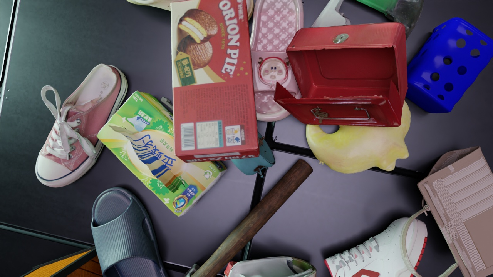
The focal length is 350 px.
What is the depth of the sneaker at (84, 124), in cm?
59.6
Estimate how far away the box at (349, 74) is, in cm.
51.0
